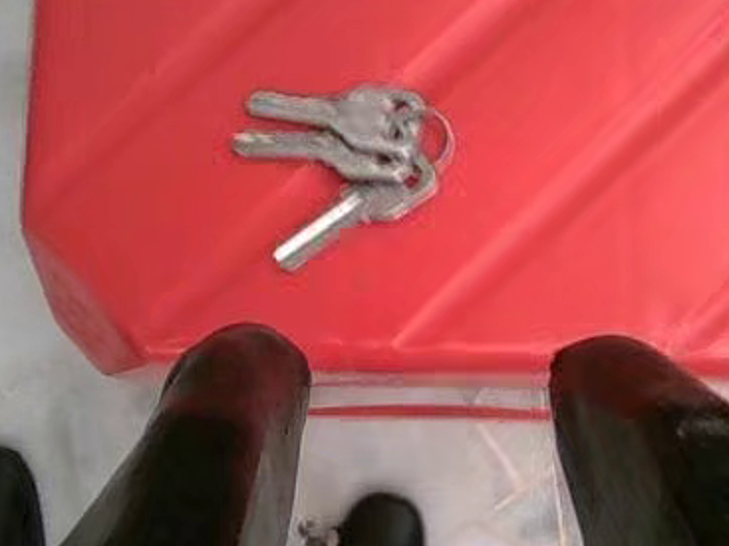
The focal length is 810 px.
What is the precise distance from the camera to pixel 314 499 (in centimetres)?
63.7

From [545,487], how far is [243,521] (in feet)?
1.97

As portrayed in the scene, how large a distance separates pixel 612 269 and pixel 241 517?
170 millimetres

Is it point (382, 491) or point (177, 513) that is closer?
point (177, 513)

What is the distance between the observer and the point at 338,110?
0.718 ft

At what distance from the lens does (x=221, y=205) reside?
22.4 cm

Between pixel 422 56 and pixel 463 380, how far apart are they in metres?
0.09

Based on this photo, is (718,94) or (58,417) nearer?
(718,94)

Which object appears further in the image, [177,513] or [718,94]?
[718,94]

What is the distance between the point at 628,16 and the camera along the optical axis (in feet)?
0.73

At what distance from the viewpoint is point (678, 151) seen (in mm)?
217

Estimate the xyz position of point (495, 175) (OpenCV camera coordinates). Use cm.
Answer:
(3.6, -2.7, 21.9)

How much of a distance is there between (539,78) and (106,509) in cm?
18.7

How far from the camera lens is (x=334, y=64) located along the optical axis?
8.90 inches

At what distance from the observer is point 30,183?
23.1cm

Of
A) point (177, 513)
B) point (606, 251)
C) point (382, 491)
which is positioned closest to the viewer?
point (177, 513)

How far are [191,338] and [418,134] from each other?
0.08 m

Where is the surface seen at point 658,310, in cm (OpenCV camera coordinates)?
(7.9, 1.0, 21.2)

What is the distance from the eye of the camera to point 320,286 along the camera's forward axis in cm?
21.8

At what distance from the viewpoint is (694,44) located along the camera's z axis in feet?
0.72

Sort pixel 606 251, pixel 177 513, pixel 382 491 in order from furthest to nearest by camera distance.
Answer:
pixel 382 491 → pixel 606 251 → pixel 177 513

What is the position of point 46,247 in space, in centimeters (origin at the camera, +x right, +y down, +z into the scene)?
(-8.9, -0.7, 22.8)

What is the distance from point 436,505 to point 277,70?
1.563 feet
